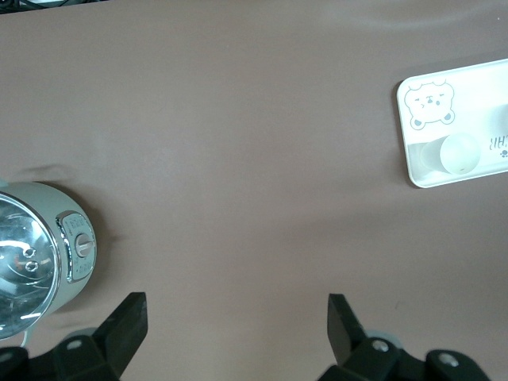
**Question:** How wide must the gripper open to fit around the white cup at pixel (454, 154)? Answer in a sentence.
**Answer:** The white cup at pixel (454, 154) is approximately 6.7 centimetres in width.

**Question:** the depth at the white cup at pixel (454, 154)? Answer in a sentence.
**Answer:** Looking through the camera, the white cup at pixel (454, 154) is about 54.0 centimetres away.

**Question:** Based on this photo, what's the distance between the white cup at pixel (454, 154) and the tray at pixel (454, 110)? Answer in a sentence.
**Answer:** The straight-line distance between the white cup at pixel (454, 154) and the tray at pixel (454, 110) is 13.2 centimetres.

